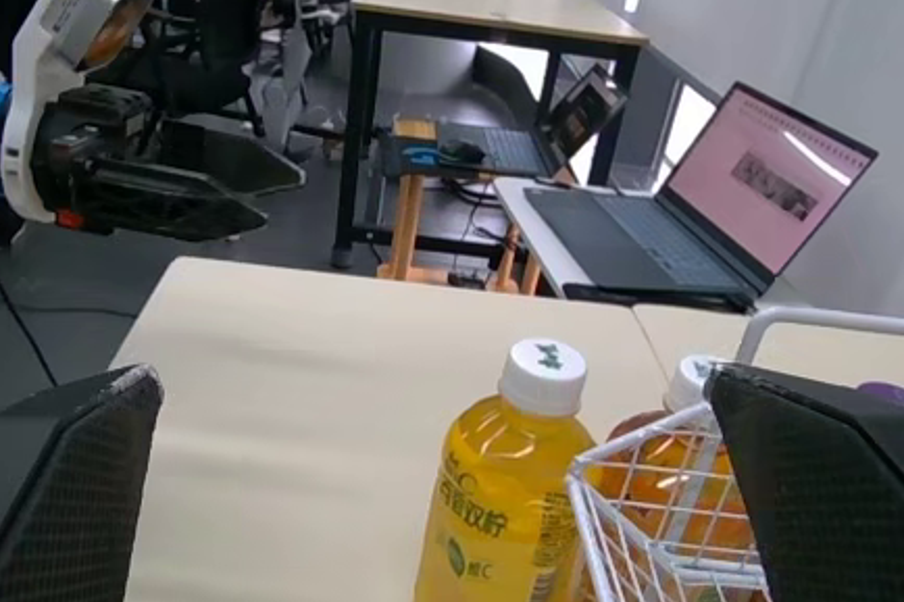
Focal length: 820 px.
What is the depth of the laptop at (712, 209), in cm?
99.6
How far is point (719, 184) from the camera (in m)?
1.15
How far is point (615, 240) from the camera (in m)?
1.11
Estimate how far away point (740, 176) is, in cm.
112.1
